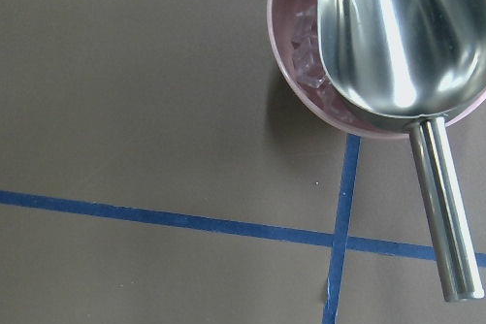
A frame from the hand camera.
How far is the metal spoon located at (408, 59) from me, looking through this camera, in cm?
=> About 25.5 cm.
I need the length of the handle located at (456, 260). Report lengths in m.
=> About 0.094 m.
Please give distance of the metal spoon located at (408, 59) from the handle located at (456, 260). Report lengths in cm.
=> About 11.7 cm.
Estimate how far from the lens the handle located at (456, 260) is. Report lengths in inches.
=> About 8.7 in.
